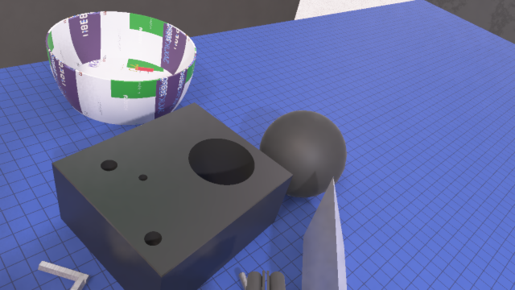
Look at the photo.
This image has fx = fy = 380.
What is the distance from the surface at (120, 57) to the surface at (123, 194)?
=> 20.9cm
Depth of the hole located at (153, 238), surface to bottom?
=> 0.8cm
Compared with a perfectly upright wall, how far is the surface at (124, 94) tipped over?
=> 4 deg
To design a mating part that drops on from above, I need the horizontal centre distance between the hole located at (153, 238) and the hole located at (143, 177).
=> 3.8cm
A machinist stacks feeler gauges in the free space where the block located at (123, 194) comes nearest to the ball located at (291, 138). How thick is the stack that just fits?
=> 0.8cm
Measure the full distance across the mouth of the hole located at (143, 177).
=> 0.5cm
